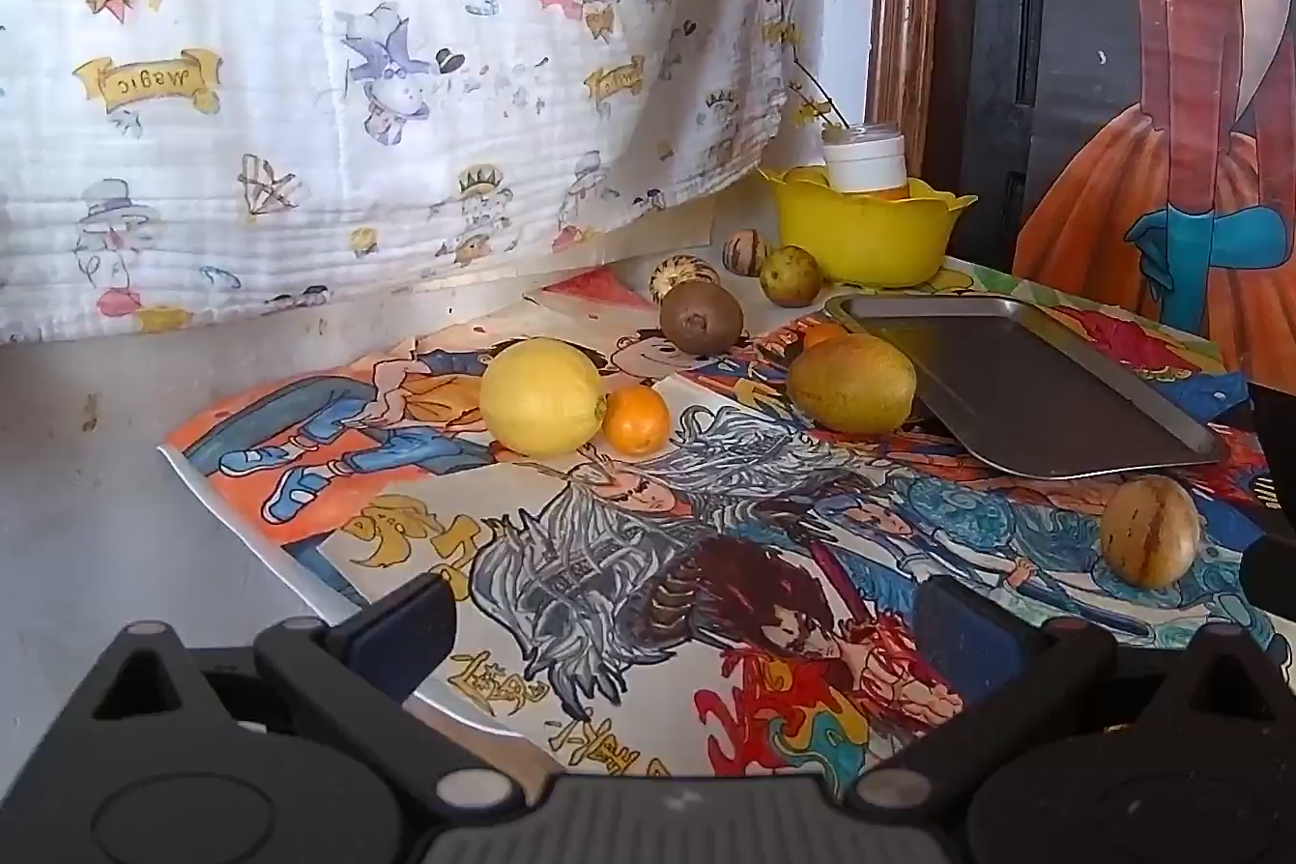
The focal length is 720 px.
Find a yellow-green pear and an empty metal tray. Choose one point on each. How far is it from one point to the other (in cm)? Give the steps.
Yellow-green pear: at (790, 277), depth ≈ 58.4 cm
Empty metal tray: at (1025, 373), depth ≈ 48.4 cm
Difference across the image ≈ 18.3 cm
Depth difference = 58.4 - 48.4 = 10.0 cm
Straight-line distance = √(difference across the image² + depth difference²) = √(18.3² + 10.0²) = 20.9 cm
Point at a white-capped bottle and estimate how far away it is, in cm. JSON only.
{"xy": [864, 155], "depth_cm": 63.2}
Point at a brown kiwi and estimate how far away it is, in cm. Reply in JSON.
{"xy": [703, 316], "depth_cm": 45.7}
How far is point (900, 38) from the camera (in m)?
0.730
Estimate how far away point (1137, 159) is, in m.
0.806
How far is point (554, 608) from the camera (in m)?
0.222
